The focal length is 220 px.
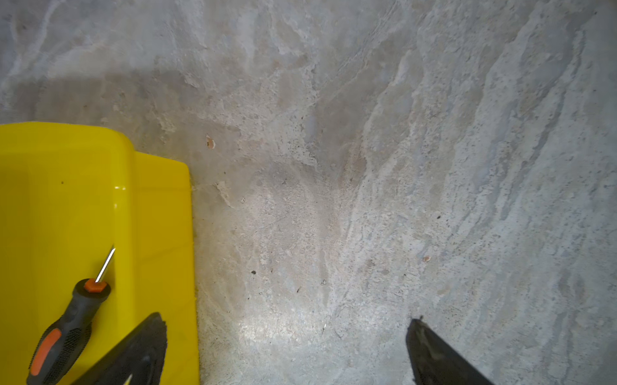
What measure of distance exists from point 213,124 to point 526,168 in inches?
9.69

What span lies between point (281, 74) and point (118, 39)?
0.150 metres

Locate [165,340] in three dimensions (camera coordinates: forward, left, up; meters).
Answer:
(0.083, 0.058, -0.056)

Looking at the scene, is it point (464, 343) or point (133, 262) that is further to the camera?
point (464, 343)

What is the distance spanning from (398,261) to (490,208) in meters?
0.077

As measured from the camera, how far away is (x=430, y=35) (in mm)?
175

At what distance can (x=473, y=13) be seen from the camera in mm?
173

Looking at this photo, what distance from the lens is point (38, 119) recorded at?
0.638ft

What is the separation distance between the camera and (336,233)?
18.1 cm

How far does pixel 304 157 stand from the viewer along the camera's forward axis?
18.2 cm

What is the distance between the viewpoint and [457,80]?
0.174 metres

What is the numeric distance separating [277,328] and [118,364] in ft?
0.470

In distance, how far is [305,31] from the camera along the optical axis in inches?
7.10

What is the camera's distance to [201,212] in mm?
188

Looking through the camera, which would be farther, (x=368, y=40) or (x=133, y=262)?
(x=368, y=40)

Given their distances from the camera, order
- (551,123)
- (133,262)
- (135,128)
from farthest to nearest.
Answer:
(135,128) > (551,123) > (133,262)

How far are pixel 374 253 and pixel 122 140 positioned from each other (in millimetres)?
186

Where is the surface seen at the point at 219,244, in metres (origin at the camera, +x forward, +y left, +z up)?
(0.187, 0.079, -0.043)

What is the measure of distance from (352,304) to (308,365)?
0.064 m

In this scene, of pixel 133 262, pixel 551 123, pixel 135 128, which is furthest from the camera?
pixel 135 128

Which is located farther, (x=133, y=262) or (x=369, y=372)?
(x=369, y=372)

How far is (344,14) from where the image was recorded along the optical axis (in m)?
0.178

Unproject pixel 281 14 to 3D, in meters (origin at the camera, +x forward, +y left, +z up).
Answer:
(0.181, 0.023, 0.133)
